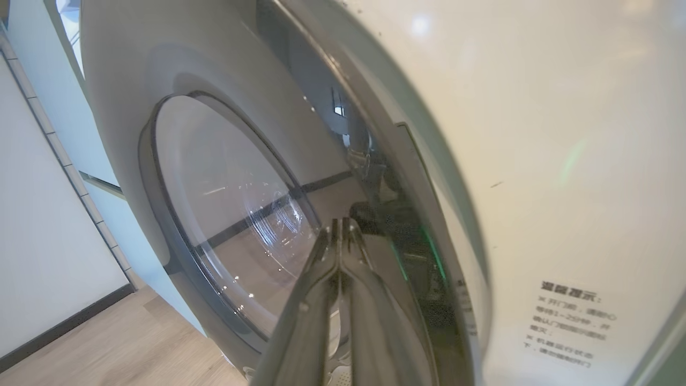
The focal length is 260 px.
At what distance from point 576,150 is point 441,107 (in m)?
0.047

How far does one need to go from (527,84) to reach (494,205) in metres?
0.047

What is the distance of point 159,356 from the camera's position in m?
0.730

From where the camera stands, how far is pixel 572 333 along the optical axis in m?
0.110

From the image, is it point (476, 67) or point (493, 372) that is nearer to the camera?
point (476, 67)

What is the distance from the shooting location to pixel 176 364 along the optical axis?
0.698m

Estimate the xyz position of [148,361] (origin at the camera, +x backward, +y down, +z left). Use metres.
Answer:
(-0.718, 0.480, 0.548)

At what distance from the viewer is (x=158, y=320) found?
2.836 feet

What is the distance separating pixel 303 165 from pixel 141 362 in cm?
95.9

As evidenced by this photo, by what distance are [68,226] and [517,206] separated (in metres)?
1.246

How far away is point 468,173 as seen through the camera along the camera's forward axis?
0.107m

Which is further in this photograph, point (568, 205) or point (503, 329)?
point (503, 329)

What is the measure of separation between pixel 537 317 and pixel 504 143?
3.29 inches

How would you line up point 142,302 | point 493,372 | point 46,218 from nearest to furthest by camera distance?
point 493,372 → point 46,218 → point 142,302

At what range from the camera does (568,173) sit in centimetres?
8.7

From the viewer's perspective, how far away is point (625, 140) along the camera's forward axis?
0.075 metres

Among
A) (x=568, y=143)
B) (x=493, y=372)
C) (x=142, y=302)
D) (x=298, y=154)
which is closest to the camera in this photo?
(x=568, y=143)

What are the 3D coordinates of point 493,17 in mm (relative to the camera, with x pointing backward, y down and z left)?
(-80, -55, -48)

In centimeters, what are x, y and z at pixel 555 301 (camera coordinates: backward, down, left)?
(-10.9, 4.7, -9.2)

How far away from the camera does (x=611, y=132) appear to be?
76 mm

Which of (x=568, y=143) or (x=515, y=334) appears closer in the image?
(x=568, y=143)

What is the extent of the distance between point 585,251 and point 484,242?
0.116 ft

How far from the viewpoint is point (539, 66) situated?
7.9 cm
